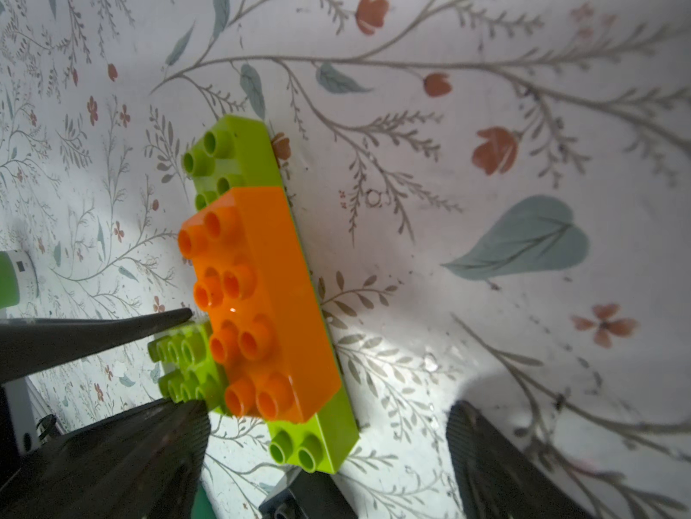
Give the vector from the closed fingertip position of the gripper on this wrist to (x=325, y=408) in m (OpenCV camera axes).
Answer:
(-0.002, 0.002, 0.012)

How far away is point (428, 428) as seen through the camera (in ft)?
0.352

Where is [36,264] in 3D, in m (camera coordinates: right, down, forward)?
(-0.365, 0.005, 0.317)

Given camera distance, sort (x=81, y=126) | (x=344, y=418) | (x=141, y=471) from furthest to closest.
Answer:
1. (x=81, y=126)
2. (x=344, y=418)
3. (x=141, y=471)

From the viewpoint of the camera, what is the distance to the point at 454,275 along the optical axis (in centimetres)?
9.4

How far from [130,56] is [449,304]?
20.9cm

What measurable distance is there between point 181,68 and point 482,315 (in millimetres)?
169

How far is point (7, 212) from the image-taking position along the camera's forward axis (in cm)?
34.5

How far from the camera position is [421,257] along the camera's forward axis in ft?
0.320

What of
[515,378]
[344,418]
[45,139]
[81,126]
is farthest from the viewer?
[45,139]

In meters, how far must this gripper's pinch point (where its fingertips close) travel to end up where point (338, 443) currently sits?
0.021

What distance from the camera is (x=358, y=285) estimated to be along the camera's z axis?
11.1cm

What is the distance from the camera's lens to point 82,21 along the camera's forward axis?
0.177 meters

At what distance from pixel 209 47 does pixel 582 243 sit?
15.8 centimetres

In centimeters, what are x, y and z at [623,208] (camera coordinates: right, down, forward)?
(6.5, -1.1, 7.2)

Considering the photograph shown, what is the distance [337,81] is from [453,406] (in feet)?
0.358

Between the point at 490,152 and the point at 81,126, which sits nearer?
the point at 490,152

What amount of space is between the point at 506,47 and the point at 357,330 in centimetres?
9.3

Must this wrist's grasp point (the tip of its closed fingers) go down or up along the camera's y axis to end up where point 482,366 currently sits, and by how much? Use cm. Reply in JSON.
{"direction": "up", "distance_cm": 1.8}

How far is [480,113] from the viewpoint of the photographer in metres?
0.082

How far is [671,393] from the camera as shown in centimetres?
7.4

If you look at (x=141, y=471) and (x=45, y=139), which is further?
(x=45, y=139)

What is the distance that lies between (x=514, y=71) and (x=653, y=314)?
0.064 m

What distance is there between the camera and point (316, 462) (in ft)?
0.347

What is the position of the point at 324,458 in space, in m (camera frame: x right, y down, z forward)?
(-0.008, 0.067, 0.106)

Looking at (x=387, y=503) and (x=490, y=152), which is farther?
(x=387, y=503)

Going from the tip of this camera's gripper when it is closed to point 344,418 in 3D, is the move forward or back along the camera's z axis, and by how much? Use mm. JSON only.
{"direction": "forward", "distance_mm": 19}
